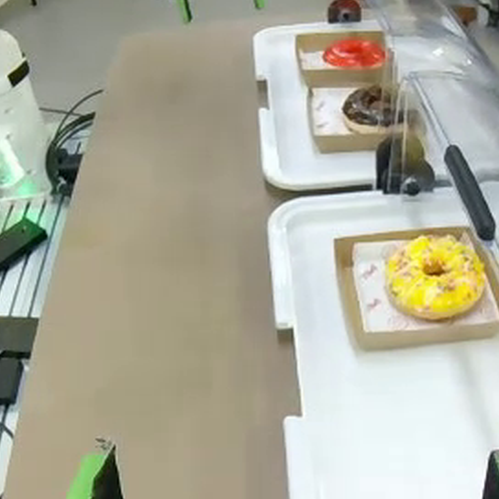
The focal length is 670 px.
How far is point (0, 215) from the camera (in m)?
1.025
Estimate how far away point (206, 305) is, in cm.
64.9
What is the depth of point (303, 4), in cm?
325.3
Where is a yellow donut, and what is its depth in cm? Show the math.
Location: (437, 281)
Edge pixels: (388, 277), (485, 277)
Apparent size = 485 - 388 = 97 px
Actual size ~ 9.1 cm
Depth = focal length * actual size / apparent size = 670 * 9.1 / 97 = 62.9 cm
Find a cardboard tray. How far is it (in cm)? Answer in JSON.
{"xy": [468, 327], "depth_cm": 57.5}
